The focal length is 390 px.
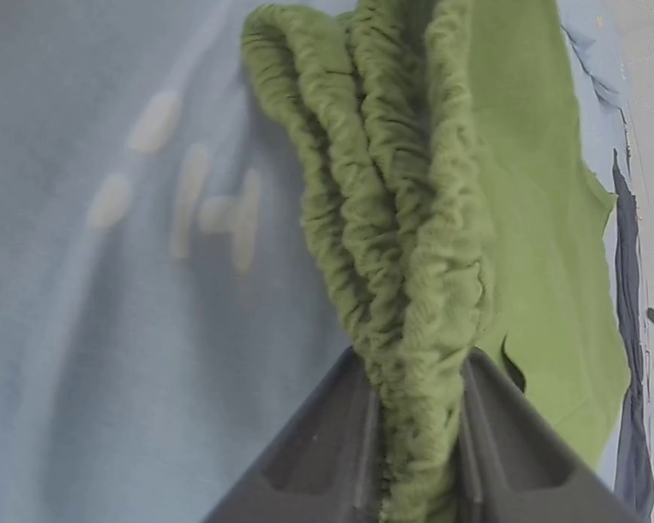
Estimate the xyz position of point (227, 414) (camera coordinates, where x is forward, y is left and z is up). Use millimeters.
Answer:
(101, 25, -39)

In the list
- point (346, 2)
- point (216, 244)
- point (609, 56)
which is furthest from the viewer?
point (609, 56)

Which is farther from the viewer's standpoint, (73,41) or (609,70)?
(609,70)

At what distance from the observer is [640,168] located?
0.871 metres

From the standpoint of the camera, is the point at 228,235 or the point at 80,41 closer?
the point at 80,41

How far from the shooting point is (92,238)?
0.258 feet

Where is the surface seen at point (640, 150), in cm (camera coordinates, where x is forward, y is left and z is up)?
(87.5, -91.2, 27.6)

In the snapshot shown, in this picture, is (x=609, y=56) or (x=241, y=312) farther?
(x=609, y=56)

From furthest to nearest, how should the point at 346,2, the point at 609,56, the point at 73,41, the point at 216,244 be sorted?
1. the point at 609,56
2. the point at 346,2
3. the point at 216,244
4. the point at 73,41

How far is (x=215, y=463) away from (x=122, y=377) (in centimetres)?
3.2

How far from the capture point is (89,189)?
3.06 inches

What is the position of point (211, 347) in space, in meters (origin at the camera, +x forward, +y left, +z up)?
(0.099, 0.028, -0.021)

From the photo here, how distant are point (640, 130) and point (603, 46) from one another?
1.733 ft

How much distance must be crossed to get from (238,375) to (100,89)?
0.075 metres

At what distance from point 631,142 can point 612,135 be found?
33.9 centimetres

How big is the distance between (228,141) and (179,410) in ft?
0.218

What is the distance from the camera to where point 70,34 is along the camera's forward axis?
0.071 meters

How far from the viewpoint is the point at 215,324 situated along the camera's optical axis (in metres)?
0.100

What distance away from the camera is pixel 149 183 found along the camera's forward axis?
8.7cm

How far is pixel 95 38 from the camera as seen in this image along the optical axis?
7.5cm

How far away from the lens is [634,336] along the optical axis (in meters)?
0.554

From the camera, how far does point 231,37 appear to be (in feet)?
0.323

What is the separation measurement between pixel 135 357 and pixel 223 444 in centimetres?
3.1
